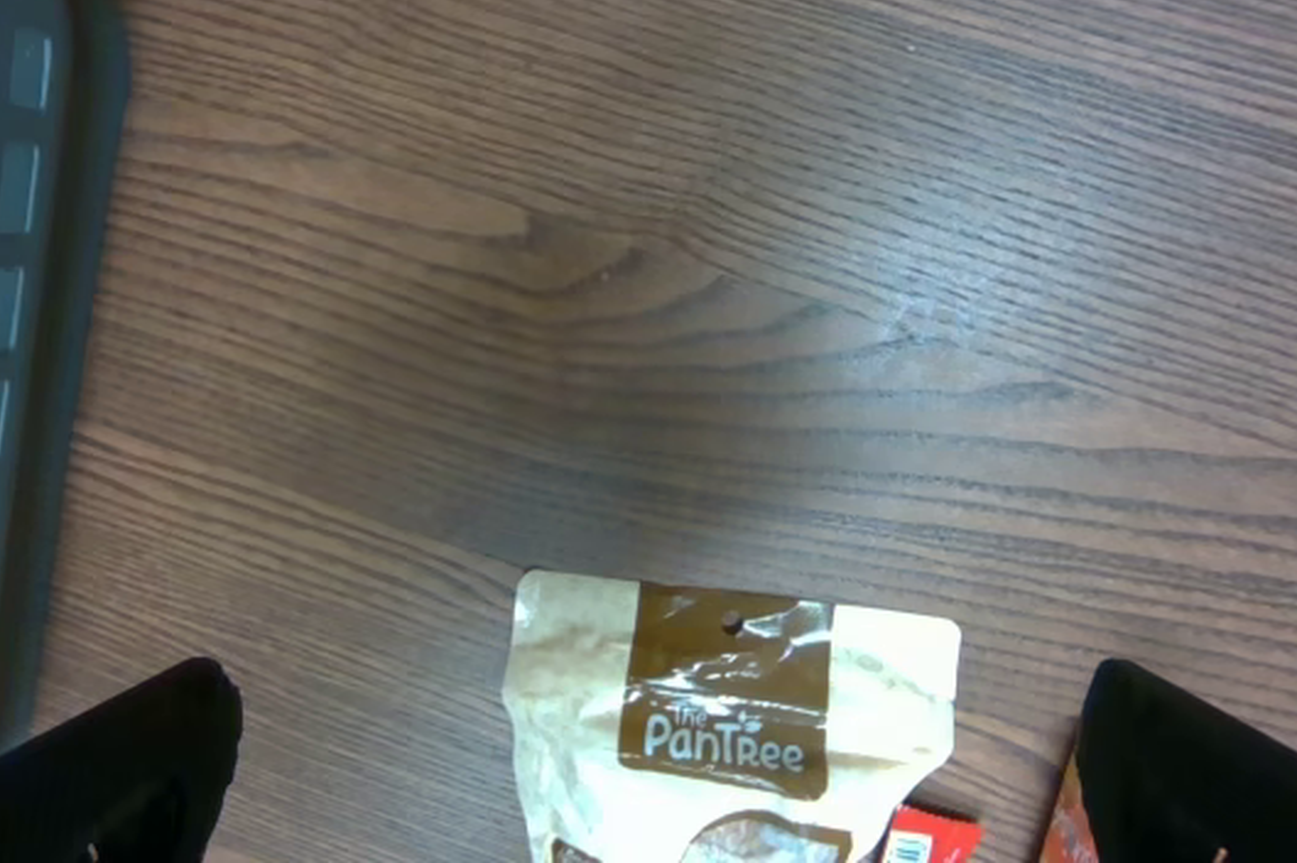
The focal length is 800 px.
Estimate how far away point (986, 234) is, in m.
0.26
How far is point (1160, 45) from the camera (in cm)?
24.0
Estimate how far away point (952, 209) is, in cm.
25.4
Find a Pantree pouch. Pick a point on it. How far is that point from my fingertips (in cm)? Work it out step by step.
Where the fingertips would meet: at (638, 705), depth ≈ 9.5 cm
Pantree pouch: at (731, 717), depth ≈ 27.1 cm
Forward = object depth − fingertip depth = 27.1 − 9.5 = 17.6 cm
Right of the fingertips ≈ 3.0 cm
Down from the fingertips ≈ 6.6 cm
Straight-line distance = √(forward² + right² + down²) = √(17.6² + 3.0² + 6.6²) = 19.0 cm
